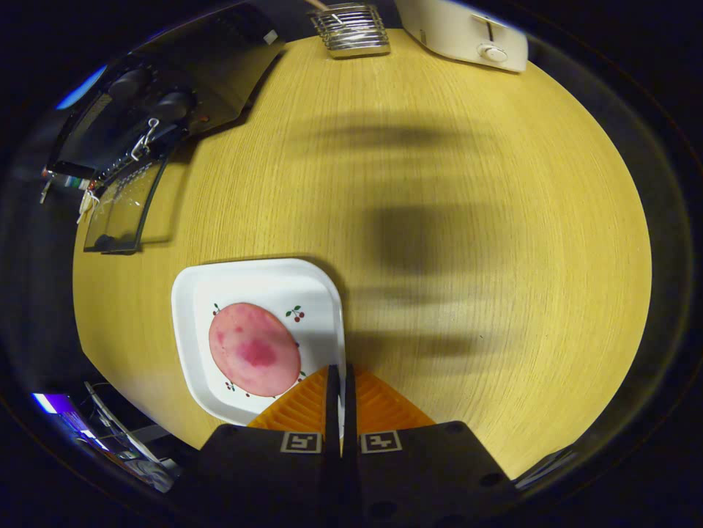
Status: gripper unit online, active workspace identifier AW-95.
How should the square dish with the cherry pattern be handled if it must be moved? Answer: Keep it level while lifting it so that the item resting on it does not slide off.
Camera-to-table at x=456, y=184 range? Answer: 13.4 centimetres
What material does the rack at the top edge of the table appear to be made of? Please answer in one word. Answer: Metal
Could you tell me how far apart the table at x=456, y=184 and the white square plate at x=258, y=283 really are? Answer: 15.6 centimetres
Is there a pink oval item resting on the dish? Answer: Yes, there is.
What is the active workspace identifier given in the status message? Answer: The identifier is AW-95.
Where along the depth axis is the white square plate at x=258, y=283, counting from the camera? Answer: 15.9 centimetres
Could you estimate how far point x=488, y=372 is from the camera? Answer: 11.6 centimetres
